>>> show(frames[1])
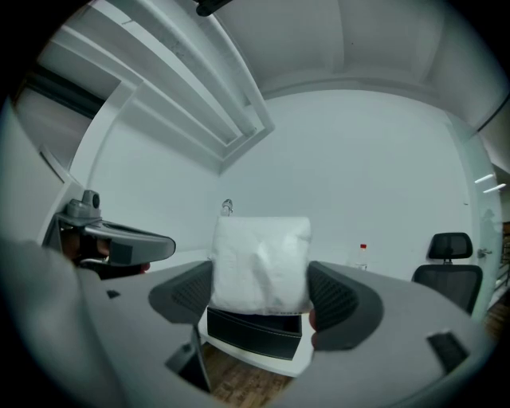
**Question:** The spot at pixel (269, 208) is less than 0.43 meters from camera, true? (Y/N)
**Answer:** N.

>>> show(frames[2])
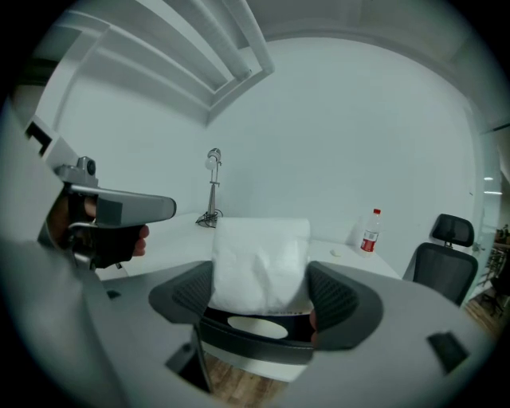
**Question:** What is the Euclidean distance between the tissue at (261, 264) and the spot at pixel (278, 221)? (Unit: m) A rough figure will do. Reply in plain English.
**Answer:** They're about 0.04 meters apart.

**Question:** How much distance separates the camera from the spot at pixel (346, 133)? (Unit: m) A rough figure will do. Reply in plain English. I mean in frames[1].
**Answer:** Approximately 0.70 meters.

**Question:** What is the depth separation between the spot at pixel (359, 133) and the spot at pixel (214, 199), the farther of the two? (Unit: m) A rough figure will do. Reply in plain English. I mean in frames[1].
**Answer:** It's 0.44 meters farther away.

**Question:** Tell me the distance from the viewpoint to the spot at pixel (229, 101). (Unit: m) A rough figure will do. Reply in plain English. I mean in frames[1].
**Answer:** 0.73 meters from the camera.

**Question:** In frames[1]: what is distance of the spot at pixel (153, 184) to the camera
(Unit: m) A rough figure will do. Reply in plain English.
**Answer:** It's about 0.62 meters away.

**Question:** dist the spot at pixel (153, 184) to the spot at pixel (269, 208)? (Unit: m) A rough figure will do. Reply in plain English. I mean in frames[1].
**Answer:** The distance is about 0.79 meters.

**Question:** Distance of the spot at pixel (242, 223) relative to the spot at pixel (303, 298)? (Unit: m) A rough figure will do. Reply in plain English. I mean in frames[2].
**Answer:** Roughly 0.08 meters.

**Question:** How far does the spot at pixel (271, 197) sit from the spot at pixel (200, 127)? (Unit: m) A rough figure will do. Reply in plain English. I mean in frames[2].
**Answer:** Estimated: 0.78 meters.

